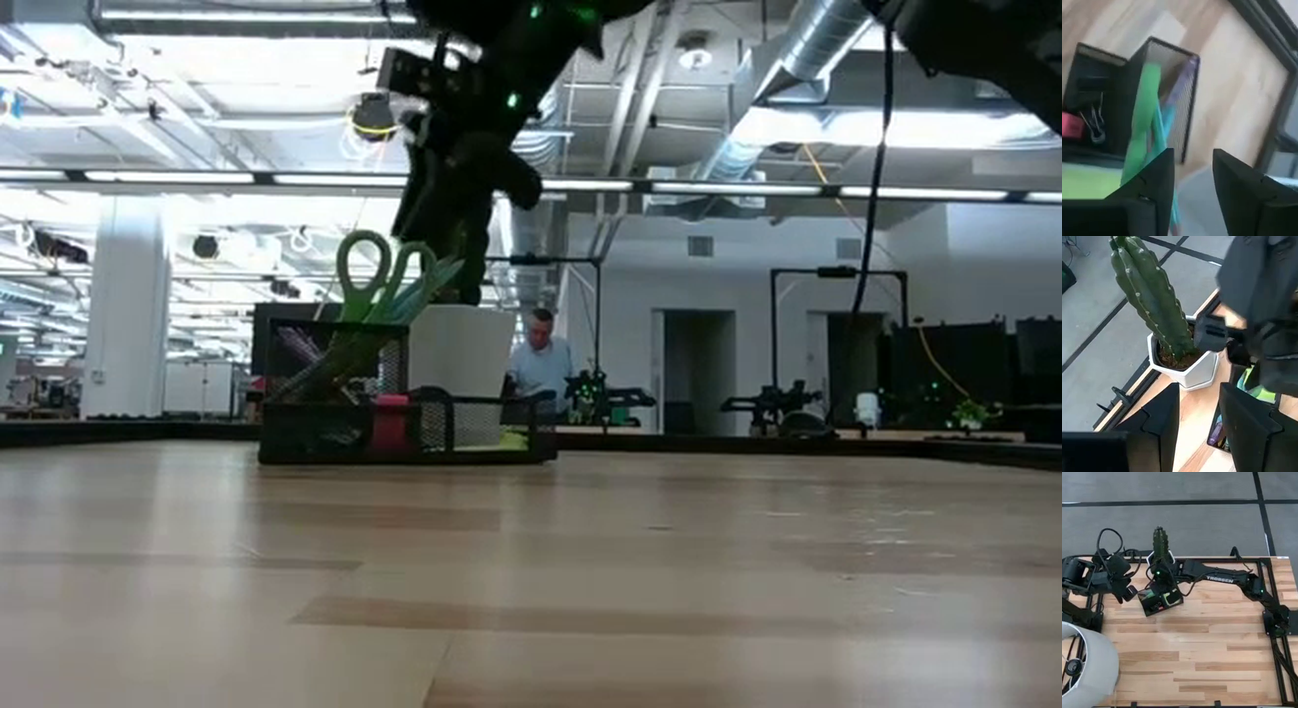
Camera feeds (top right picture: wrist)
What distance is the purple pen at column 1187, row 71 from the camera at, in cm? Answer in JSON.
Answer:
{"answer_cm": 19.4}
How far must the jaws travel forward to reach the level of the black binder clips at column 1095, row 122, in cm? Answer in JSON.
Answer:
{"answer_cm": 12.9}
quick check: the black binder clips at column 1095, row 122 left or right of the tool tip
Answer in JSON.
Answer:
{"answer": "left"}
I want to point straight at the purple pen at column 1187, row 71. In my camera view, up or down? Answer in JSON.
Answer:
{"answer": "up"}
